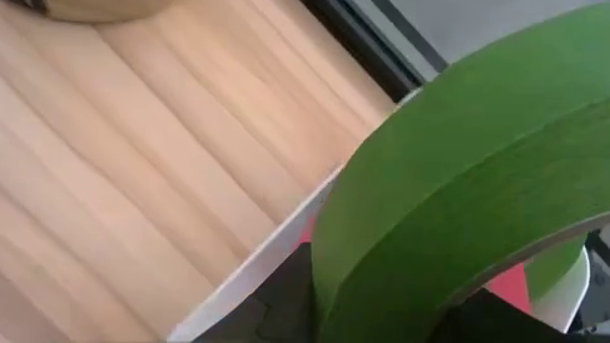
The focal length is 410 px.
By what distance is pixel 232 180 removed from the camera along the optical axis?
0.246m

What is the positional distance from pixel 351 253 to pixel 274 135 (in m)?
0.204

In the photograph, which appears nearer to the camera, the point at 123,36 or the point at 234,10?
the point at 123,36

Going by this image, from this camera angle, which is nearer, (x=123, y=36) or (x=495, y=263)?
(x=495, y=263)

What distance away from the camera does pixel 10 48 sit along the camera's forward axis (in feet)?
0.749

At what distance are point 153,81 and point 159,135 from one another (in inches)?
1.38

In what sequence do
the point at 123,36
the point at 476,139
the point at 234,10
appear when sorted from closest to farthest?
1. the point at 476,139
2. the point at 123,36
3. the point at 234,10

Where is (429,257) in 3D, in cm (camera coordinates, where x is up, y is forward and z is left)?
(-1.3, 6.2, -1.9)

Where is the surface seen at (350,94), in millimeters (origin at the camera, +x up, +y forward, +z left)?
(55, 296, -33)

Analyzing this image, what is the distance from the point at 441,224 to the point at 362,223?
1.3cm

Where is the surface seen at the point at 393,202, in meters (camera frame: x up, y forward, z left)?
(-0.005, 0.062, -0.014)

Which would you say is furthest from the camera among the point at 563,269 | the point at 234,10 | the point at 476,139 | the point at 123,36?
the point at 234,10

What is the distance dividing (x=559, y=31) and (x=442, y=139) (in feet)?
0.076

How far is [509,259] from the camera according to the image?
61 millimetres

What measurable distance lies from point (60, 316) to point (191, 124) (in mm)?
122

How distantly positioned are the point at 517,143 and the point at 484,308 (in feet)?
0.098

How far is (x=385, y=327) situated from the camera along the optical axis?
71mm

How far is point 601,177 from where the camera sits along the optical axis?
53 mm

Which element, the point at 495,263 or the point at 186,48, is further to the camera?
the point at 186,48

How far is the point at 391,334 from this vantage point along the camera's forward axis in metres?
0.072

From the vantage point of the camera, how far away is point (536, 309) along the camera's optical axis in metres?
0.203

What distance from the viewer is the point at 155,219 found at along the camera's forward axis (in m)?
0.225

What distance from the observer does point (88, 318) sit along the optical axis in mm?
199
